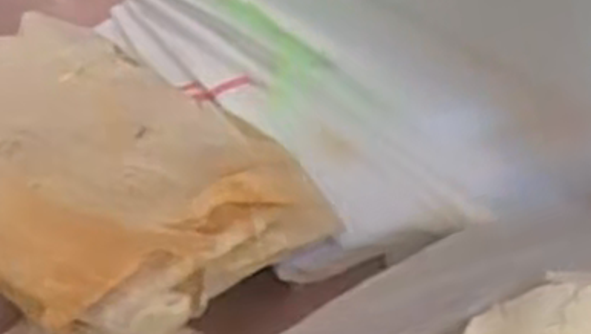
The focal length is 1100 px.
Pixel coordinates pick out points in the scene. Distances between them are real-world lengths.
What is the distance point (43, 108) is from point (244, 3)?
0.20 metres

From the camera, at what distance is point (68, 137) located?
714mm

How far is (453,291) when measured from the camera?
558mm

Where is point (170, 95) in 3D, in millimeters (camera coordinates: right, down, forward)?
(-83, -48, 739)

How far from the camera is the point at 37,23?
823 millimetres

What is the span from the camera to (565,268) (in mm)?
551

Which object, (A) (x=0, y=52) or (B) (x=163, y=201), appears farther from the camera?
(A) (x=0, y=52)

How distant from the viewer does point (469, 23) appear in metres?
0.86

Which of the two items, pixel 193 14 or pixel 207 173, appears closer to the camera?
pixel 207 173

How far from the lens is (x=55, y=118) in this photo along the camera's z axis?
2.391 feet

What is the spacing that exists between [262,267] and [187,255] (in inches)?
2.10

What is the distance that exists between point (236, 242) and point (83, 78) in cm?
19.4

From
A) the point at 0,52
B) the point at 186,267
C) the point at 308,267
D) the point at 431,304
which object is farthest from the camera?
the point at 0,52

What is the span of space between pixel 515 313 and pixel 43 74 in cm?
39.0

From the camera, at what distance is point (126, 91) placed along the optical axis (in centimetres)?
74.8

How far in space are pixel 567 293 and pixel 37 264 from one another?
0.942ft

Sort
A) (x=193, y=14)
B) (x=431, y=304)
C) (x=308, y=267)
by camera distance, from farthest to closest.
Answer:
(x=193, y=14) > (x=308, y=267) > (x=431, y=304)

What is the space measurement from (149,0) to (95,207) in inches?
12.58

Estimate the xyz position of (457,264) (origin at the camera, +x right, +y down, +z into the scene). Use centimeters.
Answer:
(8.6, 5.2, 58.4)

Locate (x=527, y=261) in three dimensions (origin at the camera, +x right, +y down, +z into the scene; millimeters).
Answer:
(119, 48, 560)

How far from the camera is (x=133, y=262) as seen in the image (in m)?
0.60

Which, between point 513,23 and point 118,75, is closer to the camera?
point 118,75

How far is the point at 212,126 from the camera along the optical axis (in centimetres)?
72.0
